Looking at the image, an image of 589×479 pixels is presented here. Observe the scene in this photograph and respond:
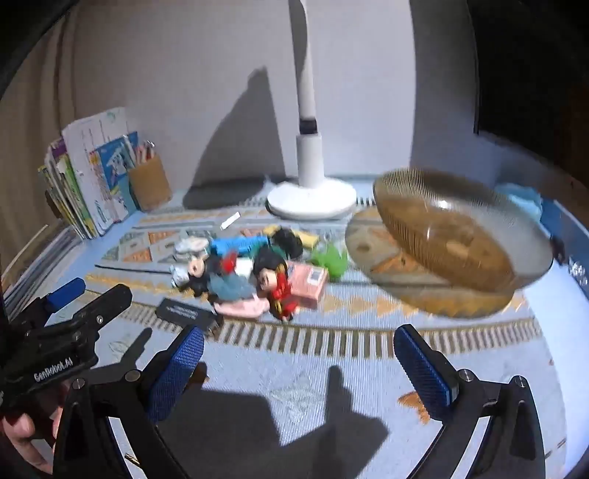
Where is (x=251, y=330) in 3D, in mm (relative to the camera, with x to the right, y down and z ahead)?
(-42, 67, 202)

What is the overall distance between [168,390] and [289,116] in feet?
1.543

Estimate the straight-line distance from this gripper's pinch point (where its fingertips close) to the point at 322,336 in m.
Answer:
0.075

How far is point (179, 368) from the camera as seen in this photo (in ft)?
0.257

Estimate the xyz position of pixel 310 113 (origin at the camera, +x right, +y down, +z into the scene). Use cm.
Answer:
(2.3, -24.6, 32.8)

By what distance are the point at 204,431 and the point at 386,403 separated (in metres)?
0.142

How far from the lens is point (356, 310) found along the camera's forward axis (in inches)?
8.35

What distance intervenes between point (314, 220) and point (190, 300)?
213mm

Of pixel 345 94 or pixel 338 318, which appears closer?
pixel 338 318

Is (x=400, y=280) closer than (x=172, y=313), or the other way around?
(x=172, y=313)

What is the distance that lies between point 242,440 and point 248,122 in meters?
0.511

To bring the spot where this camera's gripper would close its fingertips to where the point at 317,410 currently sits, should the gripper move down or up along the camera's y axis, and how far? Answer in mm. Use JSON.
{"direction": "down", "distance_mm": 76}

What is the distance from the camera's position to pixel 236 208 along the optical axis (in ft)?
1.327

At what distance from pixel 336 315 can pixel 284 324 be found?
50mm

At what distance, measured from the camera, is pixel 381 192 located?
11.27 inches

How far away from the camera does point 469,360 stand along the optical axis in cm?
14.8

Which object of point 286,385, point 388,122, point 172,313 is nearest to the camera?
point 286,385

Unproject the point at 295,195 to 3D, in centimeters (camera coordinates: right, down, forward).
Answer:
(-0.2, -11.1, 38.7)

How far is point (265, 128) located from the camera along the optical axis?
0.416 metres

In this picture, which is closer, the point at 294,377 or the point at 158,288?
the point at 294,377

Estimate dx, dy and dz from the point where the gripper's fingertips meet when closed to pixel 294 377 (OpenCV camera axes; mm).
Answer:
(-3, 58, 36)

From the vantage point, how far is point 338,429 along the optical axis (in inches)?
5.02

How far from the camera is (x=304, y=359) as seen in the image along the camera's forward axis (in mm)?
177

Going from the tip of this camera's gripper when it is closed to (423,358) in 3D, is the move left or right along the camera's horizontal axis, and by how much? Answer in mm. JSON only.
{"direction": "right", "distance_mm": 50}

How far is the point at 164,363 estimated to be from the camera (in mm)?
71

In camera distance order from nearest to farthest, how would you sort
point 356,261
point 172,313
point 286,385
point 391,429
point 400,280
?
point 391,429 < point 286,385 < point 172,313 < point 400,280 < point 356,261

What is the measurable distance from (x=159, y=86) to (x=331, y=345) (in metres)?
0.624
